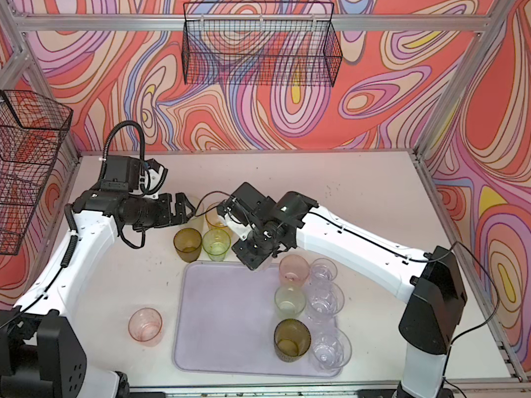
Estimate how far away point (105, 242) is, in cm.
55.7
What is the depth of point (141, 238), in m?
0.73
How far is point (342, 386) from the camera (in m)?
0.79
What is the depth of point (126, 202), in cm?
60.4
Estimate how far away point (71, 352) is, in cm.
44.1
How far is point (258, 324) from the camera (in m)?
0.87
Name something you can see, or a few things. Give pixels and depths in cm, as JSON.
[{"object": "pink cup back row", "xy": [294, 269], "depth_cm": 92.3}, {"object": "large clear cup", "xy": [332, 349], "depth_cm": 82.3}, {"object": "small clear cup", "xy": [325, 269], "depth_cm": 90.8}, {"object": "brown olive textured cup", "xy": [291, 338], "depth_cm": 83.4}, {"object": "pale green textured cup", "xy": [289, 301], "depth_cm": 89.5}, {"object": "pink cup near tray", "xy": [146, 325], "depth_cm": 86.2}]
